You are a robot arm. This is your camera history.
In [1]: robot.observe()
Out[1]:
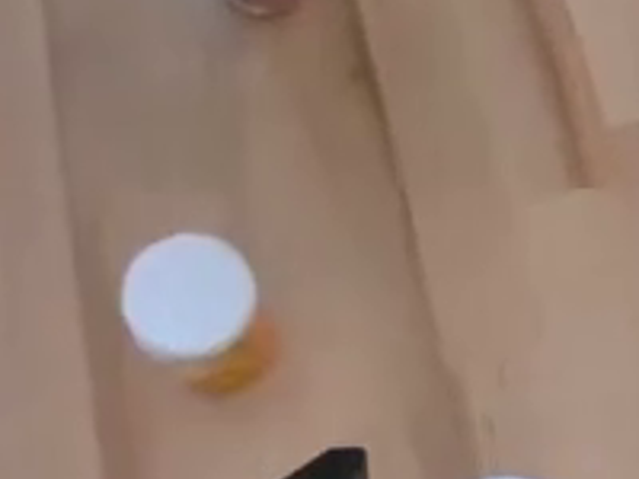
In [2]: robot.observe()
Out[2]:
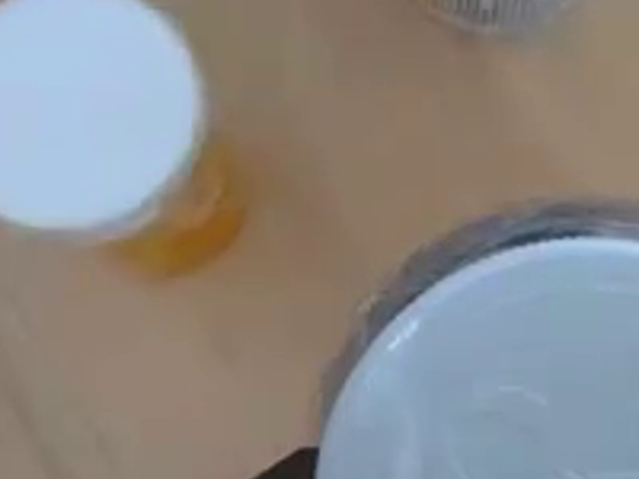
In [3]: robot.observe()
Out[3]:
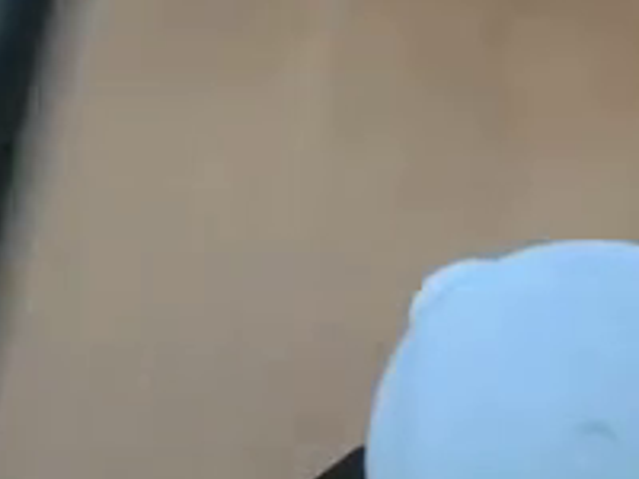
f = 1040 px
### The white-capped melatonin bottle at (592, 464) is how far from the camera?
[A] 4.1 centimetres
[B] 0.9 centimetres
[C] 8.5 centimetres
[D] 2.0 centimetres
[C]

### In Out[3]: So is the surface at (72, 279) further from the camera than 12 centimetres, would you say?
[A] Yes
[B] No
[A]

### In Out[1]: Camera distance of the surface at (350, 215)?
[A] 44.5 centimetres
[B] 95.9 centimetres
[A]

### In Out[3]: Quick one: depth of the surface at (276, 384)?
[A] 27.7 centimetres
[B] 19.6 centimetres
[B]

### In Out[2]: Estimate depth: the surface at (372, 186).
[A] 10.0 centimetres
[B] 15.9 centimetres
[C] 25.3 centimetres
[C]

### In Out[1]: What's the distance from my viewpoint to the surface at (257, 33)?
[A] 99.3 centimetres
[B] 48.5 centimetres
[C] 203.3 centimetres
[B]

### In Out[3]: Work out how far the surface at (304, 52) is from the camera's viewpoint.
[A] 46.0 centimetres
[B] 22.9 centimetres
[B]

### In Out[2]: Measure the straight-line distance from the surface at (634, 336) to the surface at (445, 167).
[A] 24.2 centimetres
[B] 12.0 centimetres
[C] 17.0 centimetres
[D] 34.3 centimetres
[C]

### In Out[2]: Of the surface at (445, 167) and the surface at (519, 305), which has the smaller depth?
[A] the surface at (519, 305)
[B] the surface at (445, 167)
[A]

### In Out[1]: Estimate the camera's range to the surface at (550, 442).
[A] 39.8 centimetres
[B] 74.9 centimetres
[A]

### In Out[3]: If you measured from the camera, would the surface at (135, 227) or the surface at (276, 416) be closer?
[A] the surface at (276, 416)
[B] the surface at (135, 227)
[A]

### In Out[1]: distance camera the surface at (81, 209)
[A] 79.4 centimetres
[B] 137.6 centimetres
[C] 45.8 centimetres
[C]

